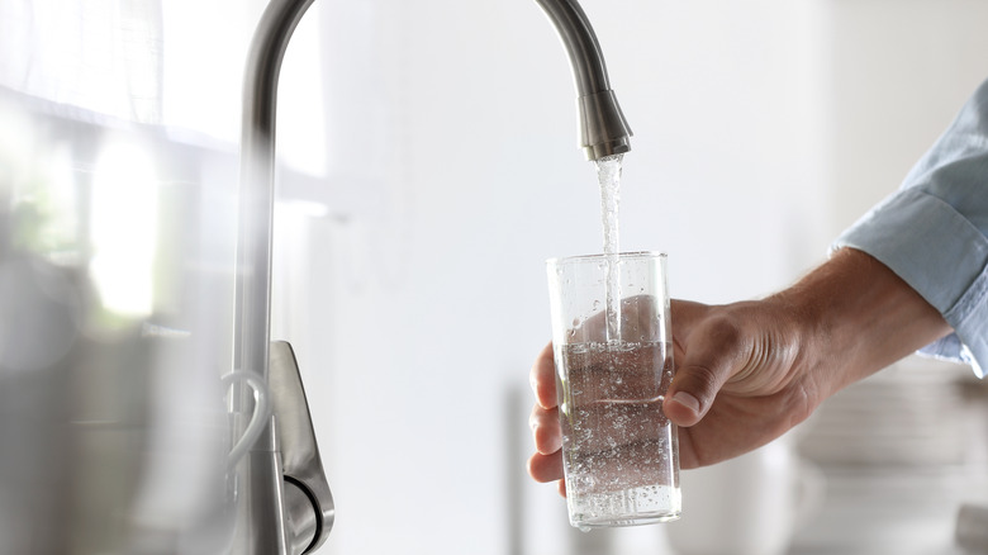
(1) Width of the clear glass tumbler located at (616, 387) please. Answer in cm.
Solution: It's about 5.8 cm across.
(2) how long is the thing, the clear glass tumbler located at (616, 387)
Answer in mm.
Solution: That's around 140 mm.
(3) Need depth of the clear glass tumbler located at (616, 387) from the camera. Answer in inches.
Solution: About 30.7 in.
